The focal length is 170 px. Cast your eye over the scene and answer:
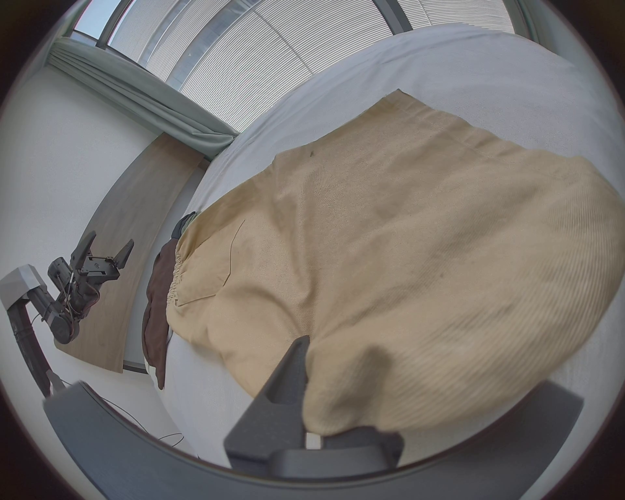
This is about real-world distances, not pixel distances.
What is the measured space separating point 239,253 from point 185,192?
3.683 ft

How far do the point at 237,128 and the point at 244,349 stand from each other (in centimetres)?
141.9

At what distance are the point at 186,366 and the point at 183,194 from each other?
44.12 inches

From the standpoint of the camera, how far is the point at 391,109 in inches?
6.29

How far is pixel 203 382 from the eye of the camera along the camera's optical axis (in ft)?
0.551

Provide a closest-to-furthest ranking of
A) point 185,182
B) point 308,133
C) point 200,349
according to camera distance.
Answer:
point 200,349, point 308,133, point 185,182

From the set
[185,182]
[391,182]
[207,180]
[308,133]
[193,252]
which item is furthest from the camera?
[185,182]

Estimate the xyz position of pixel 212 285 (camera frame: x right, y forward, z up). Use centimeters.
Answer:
(-14.0, 21.5, -4.9)

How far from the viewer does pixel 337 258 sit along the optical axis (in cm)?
13.6

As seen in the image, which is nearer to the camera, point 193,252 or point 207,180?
point 193,252

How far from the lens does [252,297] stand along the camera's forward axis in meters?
0.163

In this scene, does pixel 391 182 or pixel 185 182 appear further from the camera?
pixel 185 182

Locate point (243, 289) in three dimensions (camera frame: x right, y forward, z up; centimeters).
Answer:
(-7.2, 17.0, -4.1)

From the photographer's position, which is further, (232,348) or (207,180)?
(207,180)

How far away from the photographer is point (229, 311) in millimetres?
170

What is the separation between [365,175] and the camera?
0.155 metres

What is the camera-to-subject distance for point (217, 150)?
3.328 ft

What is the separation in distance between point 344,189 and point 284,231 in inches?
3.09

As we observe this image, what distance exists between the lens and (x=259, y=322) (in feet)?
0.483

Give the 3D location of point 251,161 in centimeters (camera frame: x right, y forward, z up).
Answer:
(-15.2, 38.4, 22.6)

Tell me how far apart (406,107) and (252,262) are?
0.860 feet

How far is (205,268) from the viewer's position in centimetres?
23.8

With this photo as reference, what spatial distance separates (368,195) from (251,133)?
783 mm
